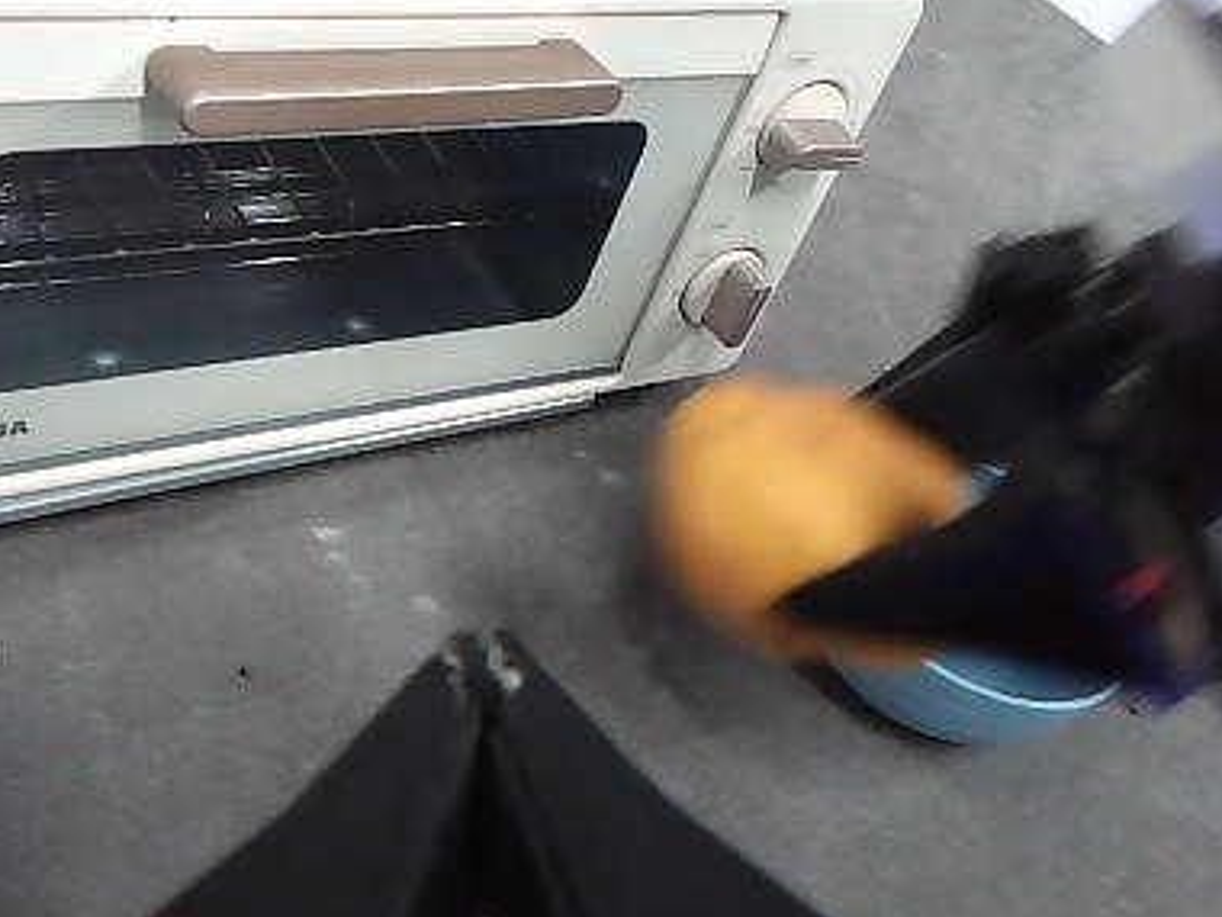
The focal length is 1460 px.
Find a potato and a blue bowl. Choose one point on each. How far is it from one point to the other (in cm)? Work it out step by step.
Potato: pixel (795, 516), depth ≈ 38.5 cm
Blue bowl: pixel (972, 690), depth ≈ 48.1 cm
Offset in the image plane ≈ 10.2 cm
Depth offset = 48.1 - 38.5 = 9.6 cm
Distance = sqrt(offset in the image plane^2 + depth offset^2) = sqrt(10.2^2 + 9.6^2) = 14.0 cm
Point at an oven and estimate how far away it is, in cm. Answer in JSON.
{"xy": [268, 94], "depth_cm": 36.5}
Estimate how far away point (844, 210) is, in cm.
80.1
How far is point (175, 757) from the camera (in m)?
0.443
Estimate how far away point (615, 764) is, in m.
0.101
